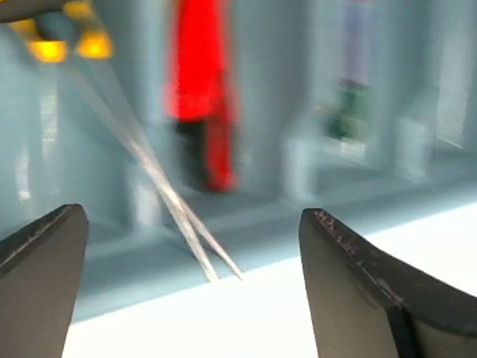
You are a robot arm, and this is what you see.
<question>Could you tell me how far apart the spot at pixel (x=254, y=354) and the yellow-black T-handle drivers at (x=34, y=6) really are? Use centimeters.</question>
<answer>roughly 34.8 cm</answer>
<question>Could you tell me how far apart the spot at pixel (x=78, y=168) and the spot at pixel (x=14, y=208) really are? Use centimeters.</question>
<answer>roughly 4.6 cm</answer>
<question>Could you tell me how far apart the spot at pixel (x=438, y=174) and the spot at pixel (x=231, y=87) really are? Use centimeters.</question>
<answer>roughly 20.3 cm</answer>
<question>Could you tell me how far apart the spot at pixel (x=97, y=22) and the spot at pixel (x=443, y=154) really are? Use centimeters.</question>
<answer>roughly 33.9 cm</answer>
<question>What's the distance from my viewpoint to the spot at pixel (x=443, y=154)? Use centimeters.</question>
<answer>Around 49.5 cm.</answer>
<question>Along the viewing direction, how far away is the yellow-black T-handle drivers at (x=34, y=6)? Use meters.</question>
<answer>Approximately 0.276 m.</answer>
